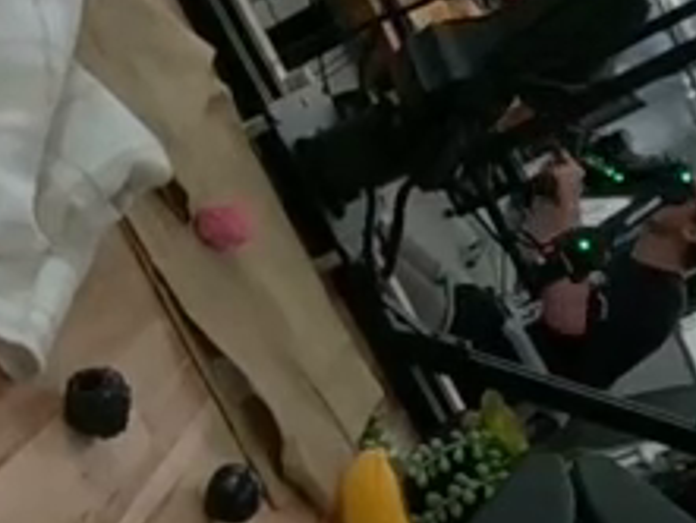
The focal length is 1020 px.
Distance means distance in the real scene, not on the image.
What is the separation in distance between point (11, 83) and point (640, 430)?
552 millimetres

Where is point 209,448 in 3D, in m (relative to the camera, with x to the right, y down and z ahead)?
(-0.062, 0.086, 0.477)

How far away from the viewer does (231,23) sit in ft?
2.53

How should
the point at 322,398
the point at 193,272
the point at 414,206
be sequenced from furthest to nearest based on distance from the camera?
the point at 414,206, the point at 322,398, the point at 193,272

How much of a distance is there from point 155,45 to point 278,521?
0.951ft

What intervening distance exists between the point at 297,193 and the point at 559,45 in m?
0.21

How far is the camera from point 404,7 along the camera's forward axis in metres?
2.01

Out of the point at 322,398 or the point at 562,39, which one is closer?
the point at 322,398

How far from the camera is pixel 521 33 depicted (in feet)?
2.33

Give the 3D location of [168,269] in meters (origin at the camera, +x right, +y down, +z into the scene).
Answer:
(-0.085, 0.004, 0.516)

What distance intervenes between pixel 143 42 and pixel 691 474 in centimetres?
52.9

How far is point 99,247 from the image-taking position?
47.1 centimetres

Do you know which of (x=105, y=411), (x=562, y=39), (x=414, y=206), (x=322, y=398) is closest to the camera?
(x=105, y=411)

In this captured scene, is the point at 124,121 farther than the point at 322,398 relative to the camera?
No

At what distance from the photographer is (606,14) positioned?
2.247 feet

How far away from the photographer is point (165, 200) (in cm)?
55.0

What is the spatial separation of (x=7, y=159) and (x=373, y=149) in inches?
15.94

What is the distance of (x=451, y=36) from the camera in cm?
74.6

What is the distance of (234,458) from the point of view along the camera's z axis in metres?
0.49

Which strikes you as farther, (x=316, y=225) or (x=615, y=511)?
(x=316, y=225)

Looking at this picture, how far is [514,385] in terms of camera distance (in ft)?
2.57

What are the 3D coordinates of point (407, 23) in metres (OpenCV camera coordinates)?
(0.123, -0.461, 2.025)

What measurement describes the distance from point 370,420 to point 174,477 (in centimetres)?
26.1
